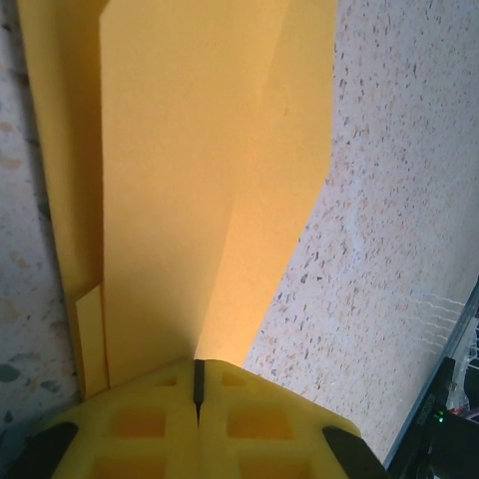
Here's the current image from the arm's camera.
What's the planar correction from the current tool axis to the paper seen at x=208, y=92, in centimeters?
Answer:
right 0.1, up 6.4
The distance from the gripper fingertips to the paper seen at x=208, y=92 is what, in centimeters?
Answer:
6.5
